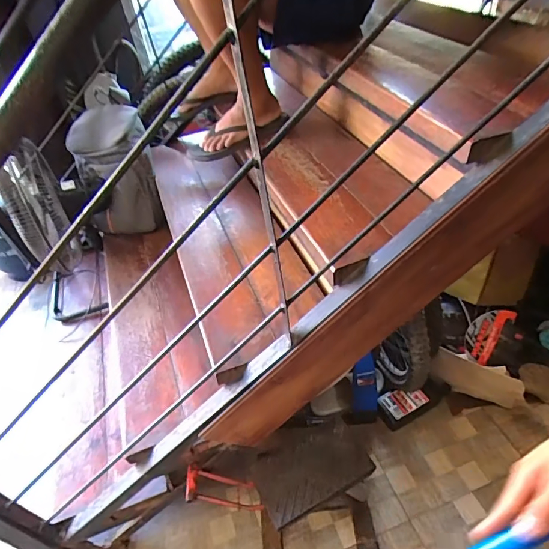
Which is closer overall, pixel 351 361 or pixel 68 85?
pixel 351 361

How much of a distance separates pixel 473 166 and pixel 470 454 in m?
0.925

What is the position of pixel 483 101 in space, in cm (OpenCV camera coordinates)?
(38.1, -31.6, 74.9)

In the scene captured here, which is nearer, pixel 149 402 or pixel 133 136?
pixel 149 402

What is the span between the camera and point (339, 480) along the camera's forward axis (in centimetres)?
96.9

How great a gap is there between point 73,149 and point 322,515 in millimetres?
1435

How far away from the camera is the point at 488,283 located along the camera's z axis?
126.5 cm

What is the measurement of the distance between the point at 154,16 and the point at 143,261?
1121 mm

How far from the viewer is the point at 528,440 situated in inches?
48.27

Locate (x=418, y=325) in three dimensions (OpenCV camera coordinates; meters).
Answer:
(0.364, 0.128, 1.037)

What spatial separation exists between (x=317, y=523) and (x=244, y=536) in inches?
8.07

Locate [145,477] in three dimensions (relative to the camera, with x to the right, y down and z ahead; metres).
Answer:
(-0.294, 0.464, 0.937)

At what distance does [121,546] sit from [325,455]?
629mm

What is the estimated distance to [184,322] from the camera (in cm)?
122.1

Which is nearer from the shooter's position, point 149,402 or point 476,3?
point 149,402

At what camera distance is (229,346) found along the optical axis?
896 millimetres

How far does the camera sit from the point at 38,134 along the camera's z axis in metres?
1.588

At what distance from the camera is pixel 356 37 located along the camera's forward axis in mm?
1326

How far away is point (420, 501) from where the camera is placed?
1.143 m

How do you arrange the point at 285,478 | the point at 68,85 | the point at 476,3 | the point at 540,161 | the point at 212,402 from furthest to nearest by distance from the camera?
the point at 68,85
the point at 476,3
the point at 285,478
the point at 212,402
the point at 540,161

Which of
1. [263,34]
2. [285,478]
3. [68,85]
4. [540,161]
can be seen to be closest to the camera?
[540,161]

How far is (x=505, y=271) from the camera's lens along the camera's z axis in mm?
1254

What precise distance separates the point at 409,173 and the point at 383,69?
24.0 centimetres
